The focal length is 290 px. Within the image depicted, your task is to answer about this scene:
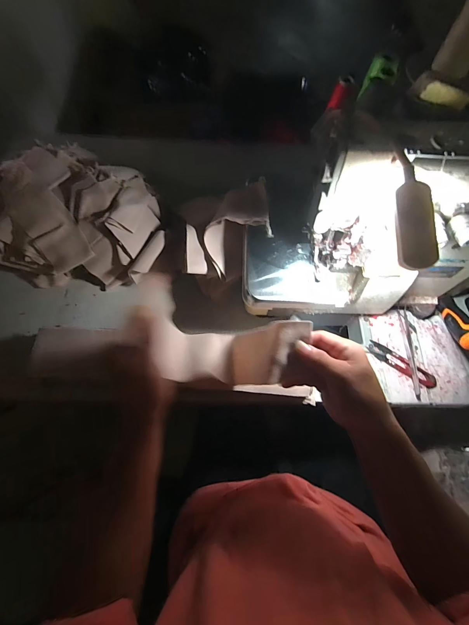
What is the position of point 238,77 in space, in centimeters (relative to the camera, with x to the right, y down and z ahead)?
(2.9, -183.5, 222.5)

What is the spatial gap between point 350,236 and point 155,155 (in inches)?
50.46

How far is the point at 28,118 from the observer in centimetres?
122.4

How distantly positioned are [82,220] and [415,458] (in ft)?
1.651

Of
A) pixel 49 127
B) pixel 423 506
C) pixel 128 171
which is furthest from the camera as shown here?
pixel 49 127

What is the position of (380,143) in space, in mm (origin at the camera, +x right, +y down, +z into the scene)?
(137, -159, 269)

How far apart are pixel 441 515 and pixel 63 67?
205.2 cm

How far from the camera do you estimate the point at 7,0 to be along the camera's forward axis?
1.039 m

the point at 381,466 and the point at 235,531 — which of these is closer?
the point at 381,466

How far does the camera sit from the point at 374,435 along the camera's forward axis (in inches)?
10.91

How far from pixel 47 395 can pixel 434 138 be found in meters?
0.566

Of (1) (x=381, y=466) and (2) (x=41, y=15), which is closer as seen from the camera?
(1) (x=381, y=466)

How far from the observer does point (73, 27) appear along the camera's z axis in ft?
4.840

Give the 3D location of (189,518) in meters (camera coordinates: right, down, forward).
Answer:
(-0.068, 0.313, 0.433)

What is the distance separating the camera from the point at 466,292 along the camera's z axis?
479 mm

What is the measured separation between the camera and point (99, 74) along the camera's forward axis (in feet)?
5.566

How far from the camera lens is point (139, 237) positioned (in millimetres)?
432

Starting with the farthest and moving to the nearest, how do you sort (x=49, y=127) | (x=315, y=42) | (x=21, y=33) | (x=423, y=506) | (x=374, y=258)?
(x=315, y=42) → (x=49, y=127) → (x=21, y=33) → (x=374, y=258) → (x=423, y=506)

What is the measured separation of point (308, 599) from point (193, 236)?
0.409 m

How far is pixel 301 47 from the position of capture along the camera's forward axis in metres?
2.088

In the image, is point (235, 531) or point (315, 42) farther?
point (315, 42)

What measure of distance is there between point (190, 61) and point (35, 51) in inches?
31.18

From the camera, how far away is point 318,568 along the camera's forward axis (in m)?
0.280
